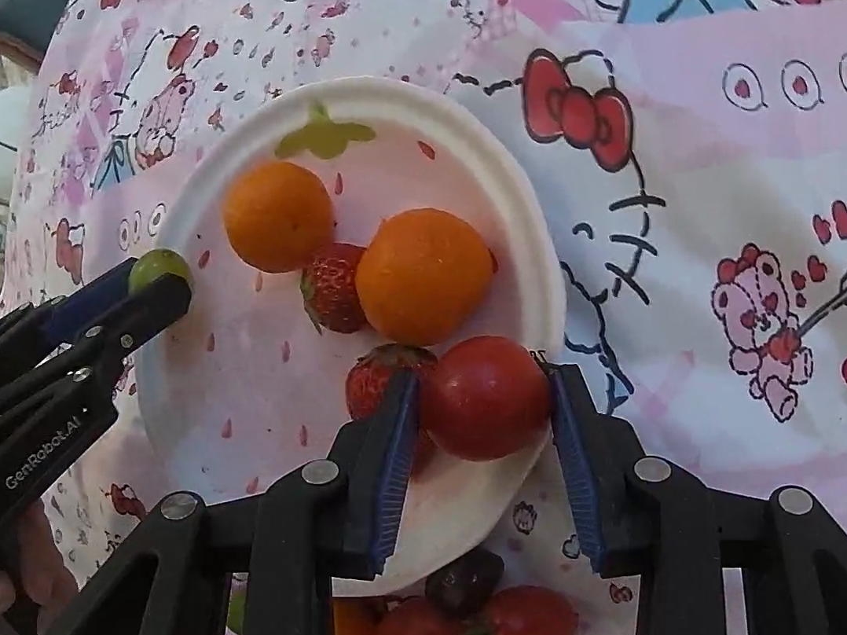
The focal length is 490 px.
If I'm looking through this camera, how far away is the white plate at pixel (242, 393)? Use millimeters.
192 mm.
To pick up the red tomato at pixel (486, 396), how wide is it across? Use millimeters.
33 mm.
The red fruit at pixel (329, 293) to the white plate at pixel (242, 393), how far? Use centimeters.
8 cm.
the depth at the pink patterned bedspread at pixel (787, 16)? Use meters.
0.13 m.
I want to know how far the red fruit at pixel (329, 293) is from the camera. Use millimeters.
158 mm.
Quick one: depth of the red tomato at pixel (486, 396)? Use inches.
4 in.
